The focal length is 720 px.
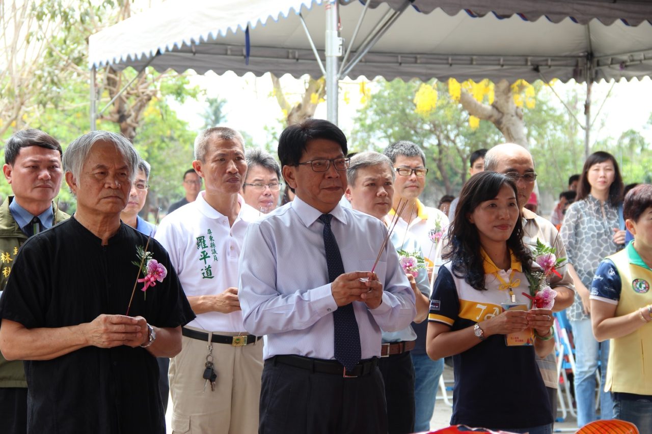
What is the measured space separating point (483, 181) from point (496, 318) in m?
0.66

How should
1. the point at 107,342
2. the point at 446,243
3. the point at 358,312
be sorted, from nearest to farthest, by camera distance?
1. the point at 107,342
2. the point at 358,312
3. the point at 446,243

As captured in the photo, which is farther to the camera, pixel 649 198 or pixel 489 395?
pixel 649 198

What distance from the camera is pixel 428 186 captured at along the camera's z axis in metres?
40.9

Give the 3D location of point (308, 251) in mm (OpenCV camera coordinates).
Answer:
(-70, 136, 2881)

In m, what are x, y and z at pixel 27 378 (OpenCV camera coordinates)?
(-1.07, 0.58, 2.59)

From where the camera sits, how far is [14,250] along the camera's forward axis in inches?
132

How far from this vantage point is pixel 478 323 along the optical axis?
3107 millimetres

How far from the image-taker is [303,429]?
2.67m

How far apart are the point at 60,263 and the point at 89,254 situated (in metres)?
0.10

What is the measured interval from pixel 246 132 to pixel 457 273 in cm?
5726

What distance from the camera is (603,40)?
25.9 ft

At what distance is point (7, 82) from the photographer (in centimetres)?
1338

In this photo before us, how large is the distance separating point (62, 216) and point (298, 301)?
1.56 meters

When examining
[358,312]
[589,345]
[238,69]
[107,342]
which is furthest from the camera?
[238,69]

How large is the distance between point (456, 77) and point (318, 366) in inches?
243

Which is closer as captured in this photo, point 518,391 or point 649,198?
point 518,391

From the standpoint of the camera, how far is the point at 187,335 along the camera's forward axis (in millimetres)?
3855

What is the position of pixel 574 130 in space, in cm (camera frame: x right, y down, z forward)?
(1287, -448, 3728)

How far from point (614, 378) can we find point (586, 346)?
1.78 meters

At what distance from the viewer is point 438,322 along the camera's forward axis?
10.5ft

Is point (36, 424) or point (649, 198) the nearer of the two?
point (36, 424)

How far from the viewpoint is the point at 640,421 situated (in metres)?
3.79
